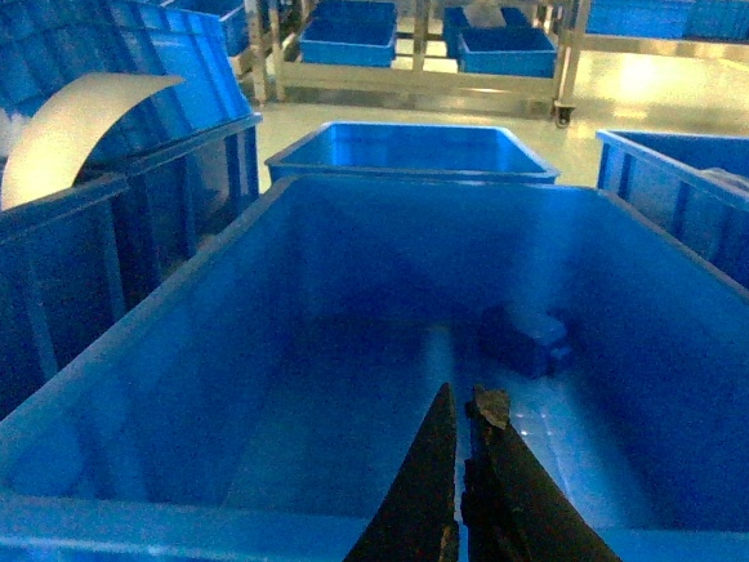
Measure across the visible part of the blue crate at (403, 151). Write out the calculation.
Real size ≈ 32.2 cm
Edge pixels: (281, 151), (533, 153)
Size in the image = √((533 - 281)² + (153 - 151)²) = 252 px
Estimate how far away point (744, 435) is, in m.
0.274
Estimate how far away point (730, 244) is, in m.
0.539
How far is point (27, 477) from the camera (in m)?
0.155
